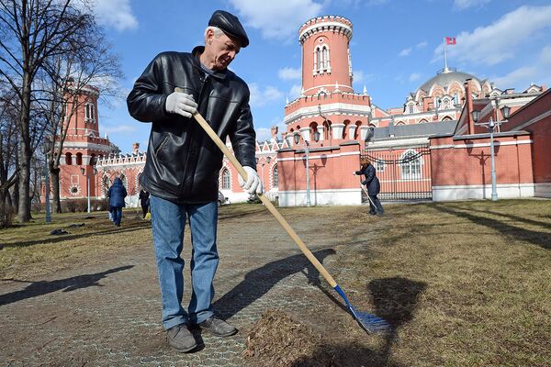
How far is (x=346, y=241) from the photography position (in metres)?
6.19

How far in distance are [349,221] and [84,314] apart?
7.91 m

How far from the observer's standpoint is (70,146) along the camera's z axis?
45.6m

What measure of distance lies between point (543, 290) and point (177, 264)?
3.03 meters

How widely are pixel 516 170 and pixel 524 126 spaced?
8.00 ft

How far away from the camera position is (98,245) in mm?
7227

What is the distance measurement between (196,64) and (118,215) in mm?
10996

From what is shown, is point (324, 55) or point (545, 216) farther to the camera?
point (324, 55)

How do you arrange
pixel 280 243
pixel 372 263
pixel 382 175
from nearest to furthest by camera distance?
pixel 372 263 → pixel 280 243 → pixel 382 175

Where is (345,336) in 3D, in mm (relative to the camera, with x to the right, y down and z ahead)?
(466, 1013, 2221)

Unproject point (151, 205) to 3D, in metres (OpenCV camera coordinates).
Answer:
(-0.87, 0.16, 2.36)

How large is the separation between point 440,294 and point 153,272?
3.36 metres

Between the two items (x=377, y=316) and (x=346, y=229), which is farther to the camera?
(x=346, y=229)

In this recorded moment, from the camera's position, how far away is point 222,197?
31156 mm

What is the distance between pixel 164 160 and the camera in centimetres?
229

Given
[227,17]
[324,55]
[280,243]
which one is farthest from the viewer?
[324,55]

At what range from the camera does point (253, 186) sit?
247cm

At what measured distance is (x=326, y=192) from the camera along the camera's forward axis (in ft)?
61.3

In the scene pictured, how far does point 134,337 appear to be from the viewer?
2307mm

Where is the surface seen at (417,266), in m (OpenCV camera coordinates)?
(1.67, 0.98, 3.94)

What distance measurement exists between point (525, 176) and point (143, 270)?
17.6m

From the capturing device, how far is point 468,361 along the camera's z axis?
1.85m

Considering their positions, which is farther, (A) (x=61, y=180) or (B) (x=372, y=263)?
(A) (x=61, y=180)
